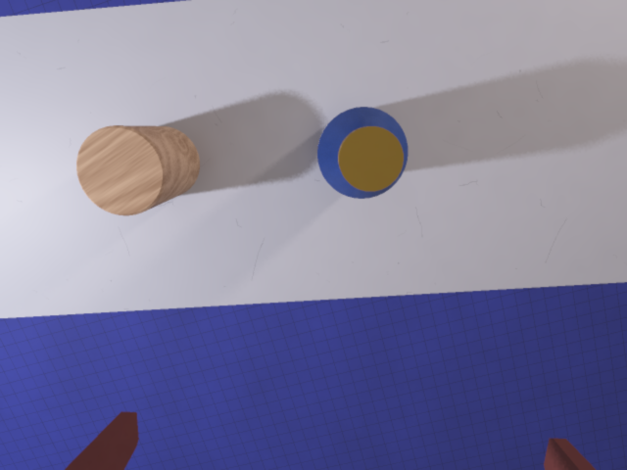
For a student exercise: find the displacement, in the gripper frame, from the fingertips to the cylinder at pixel (x=136, y=166).
12.6 centimetres to the left, 5.3 centimetres up and 17.2 centimetres forward
For a student exercise: find the displacement, in the gripper frame, from the fingertips to the bottle at pixel (x=362, y=152).
1.1 centimetres to the right, 6.6 centimetres up and 10.8 centimetres forward
Left or right: where is the point at (x=90, y=294) relative to the jaws?
left
Should the end effector go left or right so it's aligned with the point at (x=56, y=229)?
left
Is the point at (x=560, y=298) located on the left relative to the gripper in this image?
no
How much farther forward along the tool axis is the point at (x=560, y=298) than the fingertips?
26.0 centimetres
